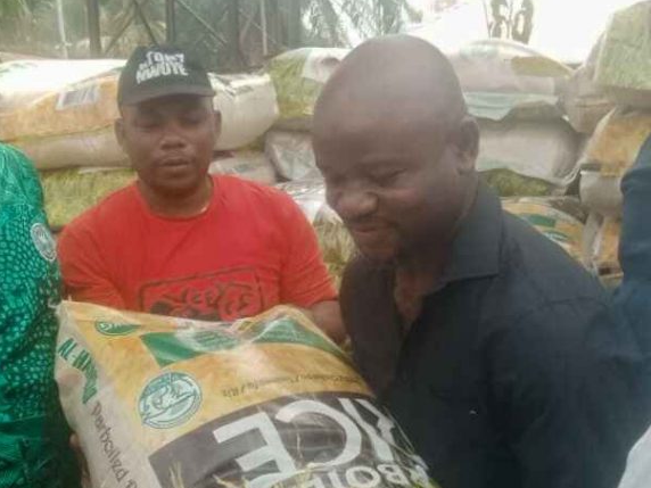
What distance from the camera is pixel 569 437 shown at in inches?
43.8

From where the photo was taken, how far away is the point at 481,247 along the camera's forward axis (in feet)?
4.02

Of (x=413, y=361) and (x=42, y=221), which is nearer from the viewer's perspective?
(x=413, y=361)

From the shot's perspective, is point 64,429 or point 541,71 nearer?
point 64,429

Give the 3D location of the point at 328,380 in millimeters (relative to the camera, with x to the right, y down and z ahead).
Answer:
(4, 197, 1332)

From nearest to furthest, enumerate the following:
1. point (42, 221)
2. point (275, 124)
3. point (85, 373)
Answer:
point (85, 373), point (42, 221), point (275, 124)

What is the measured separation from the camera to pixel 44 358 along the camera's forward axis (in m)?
1.48

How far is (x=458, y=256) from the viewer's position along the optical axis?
1.23 m

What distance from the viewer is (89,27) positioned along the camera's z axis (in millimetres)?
7686

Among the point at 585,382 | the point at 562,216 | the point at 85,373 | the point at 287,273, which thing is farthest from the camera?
the point at 562,216

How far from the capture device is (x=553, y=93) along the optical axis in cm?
372

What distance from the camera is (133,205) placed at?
81.4 inches

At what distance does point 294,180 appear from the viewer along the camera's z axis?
371cm

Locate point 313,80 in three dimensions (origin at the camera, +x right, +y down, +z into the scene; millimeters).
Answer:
(-53, -677, 3869)

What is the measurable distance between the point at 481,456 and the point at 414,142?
1.38ft

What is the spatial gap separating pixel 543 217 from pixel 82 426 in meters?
2.27

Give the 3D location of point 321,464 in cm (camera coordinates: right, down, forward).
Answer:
(-1, 29, 119)

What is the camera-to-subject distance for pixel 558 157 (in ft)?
12.0

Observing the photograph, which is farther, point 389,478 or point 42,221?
point 42,221

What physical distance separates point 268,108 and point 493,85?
898mm

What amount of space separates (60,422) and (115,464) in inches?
10.9

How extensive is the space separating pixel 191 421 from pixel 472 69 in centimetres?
283

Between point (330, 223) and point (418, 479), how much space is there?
1.81 metres
